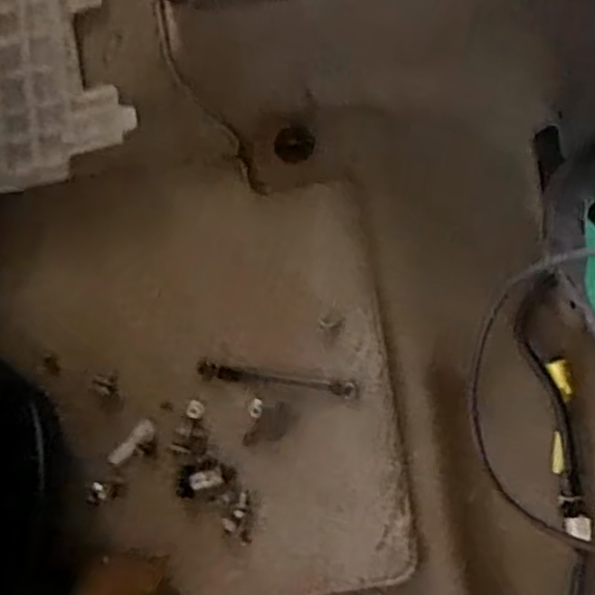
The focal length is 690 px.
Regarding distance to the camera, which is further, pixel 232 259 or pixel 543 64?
pixel 232 259

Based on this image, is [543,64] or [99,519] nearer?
[543,64]

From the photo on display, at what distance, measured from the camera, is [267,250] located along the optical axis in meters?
0.617

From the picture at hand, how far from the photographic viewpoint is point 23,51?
63.4cm

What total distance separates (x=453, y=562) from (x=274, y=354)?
0.225 meters

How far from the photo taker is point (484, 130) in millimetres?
604

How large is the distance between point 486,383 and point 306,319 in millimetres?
180

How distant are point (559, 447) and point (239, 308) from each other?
0.988 feet

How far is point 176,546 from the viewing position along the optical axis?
60.4cm

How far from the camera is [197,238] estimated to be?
637 millimetres

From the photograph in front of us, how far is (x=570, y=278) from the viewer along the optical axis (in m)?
0.574

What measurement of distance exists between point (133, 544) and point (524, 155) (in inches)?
18.36

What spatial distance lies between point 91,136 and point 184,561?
0.356 meters

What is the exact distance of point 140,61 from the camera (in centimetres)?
61.7

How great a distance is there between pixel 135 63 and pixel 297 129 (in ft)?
0.495

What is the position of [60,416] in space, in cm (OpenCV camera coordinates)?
(-19.2, 9.5, 63.3)

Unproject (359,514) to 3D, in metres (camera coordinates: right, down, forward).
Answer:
(0.051, 0.169, 0.569)

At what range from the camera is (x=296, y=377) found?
0.594m

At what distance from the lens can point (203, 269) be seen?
24.98 inches

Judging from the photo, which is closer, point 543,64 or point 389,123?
point 543,64

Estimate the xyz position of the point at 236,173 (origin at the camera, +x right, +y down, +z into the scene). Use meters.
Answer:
(-0.055, -0.115, 0.643)
